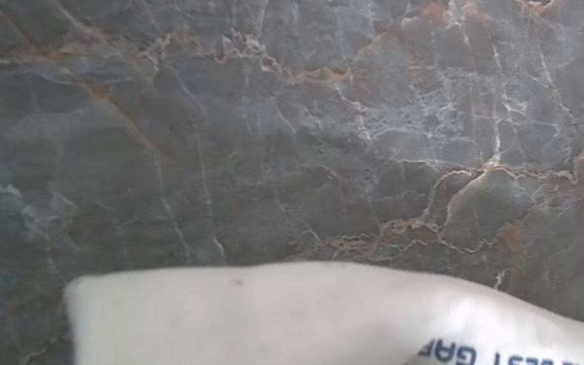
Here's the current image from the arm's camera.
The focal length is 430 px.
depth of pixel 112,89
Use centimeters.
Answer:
10.6 centimetres
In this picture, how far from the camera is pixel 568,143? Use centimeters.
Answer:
16.4 centimetres
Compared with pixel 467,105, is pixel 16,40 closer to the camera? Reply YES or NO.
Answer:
YES
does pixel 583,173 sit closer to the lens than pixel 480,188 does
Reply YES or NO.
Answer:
NO
